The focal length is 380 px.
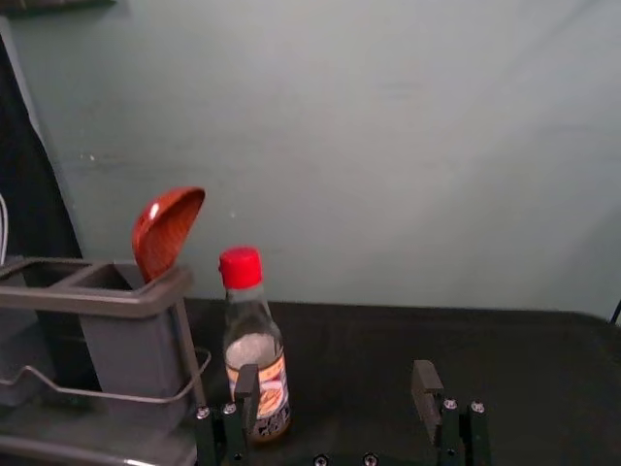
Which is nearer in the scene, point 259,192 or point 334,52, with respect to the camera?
point 334,52

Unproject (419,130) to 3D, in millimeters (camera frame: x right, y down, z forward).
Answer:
(208, -196, 722)

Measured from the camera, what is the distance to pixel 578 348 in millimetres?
428

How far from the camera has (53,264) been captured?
317mm

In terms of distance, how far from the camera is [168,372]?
280 mm

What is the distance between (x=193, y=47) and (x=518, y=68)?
23.58 inches

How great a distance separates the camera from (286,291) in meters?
0.901

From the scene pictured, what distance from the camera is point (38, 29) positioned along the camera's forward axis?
0.778m

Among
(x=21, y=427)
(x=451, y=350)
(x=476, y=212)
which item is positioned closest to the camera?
(x=21, y=427)

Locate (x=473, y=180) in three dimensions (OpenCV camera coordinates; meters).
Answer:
(0.316, -0.104, 0.737)

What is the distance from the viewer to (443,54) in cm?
66.9

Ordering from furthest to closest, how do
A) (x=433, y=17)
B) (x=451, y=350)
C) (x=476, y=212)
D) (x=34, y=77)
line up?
(x=34, y=77) → (x=476, y=212) → (x=433, y=17) → (x=451, y=350)

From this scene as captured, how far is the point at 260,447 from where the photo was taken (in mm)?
342

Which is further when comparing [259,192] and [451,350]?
[259,192]

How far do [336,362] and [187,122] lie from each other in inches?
23.53

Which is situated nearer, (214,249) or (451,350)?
(451,350)

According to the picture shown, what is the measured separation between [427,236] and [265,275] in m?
0.374

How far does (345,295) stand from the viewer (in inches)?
34.50

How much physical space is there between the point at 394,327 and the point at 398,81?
1.503ft

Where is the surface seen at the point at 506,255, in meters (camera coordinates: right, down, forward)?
(0.403, 0.045, 0.778)

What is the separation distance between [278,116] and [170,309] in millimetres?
568

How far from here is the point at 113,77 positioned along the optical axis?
31.05 inches

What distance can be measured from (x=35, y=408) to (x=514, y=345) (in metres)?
0.504
